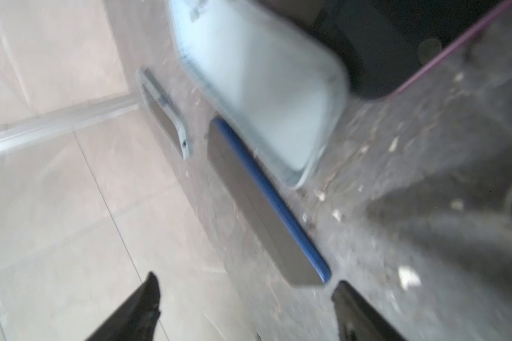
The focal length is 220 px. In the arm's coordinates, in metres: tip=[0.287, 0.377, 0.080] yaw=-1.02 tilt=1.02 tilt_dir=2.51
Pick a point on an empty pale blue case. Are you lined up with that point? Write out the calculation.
Empty pale blue case: pixel (263, 78)
Going straight down, the gripper lands at: (341, 213)
Offset right in the picture ≈ -0.070 m
Offset up in the picture ≈ 0.044 m
Picture right, in the arm's axes = (cos(yaw), sin(yaw)) = (cos(-1.02), sin(-1.02)) = (0.523, -0.852)
Picture up, in the arm's axes = (-sin(yaw), cos(yaw)) = (0.852, 0.523)
Move = offset right × picture right + offset up × picture up = -0.070 × (0.523, -0.852) + 0.044 × (0.852, 0.523) = (0.001, 0.083) m
Target = tip + move = (0.287, 0.377) + (0.001, 0.083) = (0.288, 0.460) m
Distance to move = √(0.001² + 0.083²) = 0.083 m
Lined up (within 0.02 m)? 0.083 ≥ 0.02, so no
